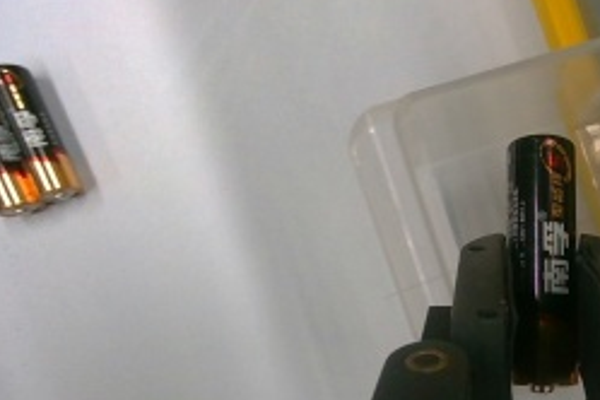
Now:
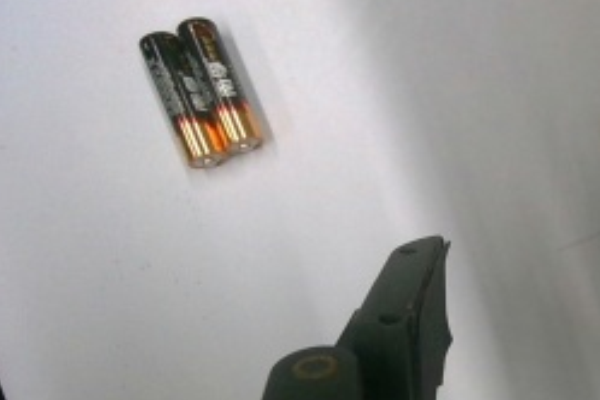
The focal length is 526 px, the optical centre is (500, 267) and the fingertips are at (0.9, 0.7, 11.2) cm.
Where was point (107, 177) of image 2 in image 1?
out of view
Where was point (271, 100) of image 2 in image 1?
[93, 145]
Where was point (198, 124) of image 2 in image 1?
[8, 174]
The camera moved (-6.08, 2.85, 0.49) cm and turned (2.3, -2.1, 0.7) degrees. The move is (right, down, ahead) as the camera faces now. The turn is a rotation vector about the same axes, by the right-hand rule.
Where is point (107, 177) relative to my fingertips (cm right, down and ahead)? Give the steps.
Same point in image 1: out of view, so can't triangulate
Depth ≈ 19.5 cm
Right of the camera = (x - centre x) * depth / focal length = (107 - 500) * 19.5 / 526 = -14.6 cm
Down from the camera = (y - centre y) * depth / focal length = (177 - 267) * 19.5 / 526 = -3.3 cm
From the fingertips = (right, down, depth) - fingertips = (-14.6, -3.3, 19.5) - (0.9, 0.7, 11.2) = (-15.5, -4.0, 8.3) cm
Between the fingers? no
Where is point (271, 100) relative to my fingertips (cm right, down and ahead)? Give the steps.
Same point in image 1: (93, 145)
Lens distortion: small
Without the rotation = (93, 145) rotated by (-2.3, 2.1, -0.7) degrees = (125, 175)
Parallax in x = 125 - 271 = -146 px
Pixels from centre = 125 - 500 = -375 px
Depth = (focal length * move right - pixels from centre * move ahead) / parallax = (526 * (-6.08) - (-375) * 0.49) / (-146) = (-3198.08 - (-183.75)) / (-146) = -3014.33 / (-146) = 20.6 cm
Right of the camera = (x - centre x) * depth / focal length = (271 - 500) * 20.6 / 526 = -9.0 cm
Down from the camera = (y - centre y) * depth / focal length = (100 - 267) * 20.6 / 526 = -6.5 cm
From the fingertips = (right, down, depth) - fingertips = (-9.0, -6.5, 20.6) - (0.9, 0.7, 11.2) = (-9.9, -7.2, 9.4) cm
Between the fingers? no
